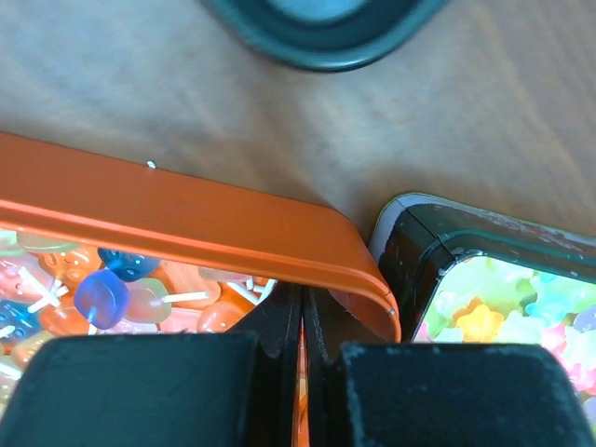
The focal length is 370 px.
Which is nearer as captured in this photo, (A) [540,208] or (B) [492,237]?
(B) [492,237]

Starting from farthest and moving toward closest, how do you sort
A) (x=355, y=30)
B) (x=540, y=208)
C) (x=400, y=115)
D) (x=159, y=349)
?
(x=540, y=208)
(x=400, y=115)
(x=355, y=30)
(x=159, y=349)

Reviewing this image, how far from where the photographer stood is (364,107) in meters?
0.138

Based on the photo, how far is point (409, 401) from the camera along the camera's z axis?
3.0 centimetres

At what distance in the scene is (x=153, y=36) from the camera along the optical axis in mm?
122

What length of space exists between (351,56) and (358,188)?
0.055 metres

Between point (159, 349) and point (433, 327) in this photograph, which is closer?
point (159, 349)

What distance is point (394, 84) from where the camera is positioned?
135 millimetres

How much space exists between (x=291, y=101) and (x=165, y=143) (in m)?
0.049

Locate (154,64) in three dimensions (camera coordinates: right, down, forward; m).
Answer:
(-0.052, -0.057, 0.125)

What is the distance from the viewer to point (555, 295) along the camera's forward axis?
16.9 cm

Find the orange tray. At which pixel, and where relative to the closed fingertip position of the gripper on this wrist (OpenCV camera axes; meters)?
(186,209), offset (-0.035, -0.024, -0.039)

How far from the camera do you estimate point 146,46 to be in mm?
123

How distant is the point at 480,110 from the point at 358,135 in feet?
0.161

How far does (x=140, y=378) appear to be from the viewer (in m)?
0.031

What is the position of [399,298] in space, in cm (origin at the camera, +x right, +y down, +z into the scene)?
(3.3, 2.4, 12.8)

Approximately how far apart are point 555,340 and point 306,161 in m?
0.152

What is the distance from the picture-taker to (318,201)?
5.94 inches
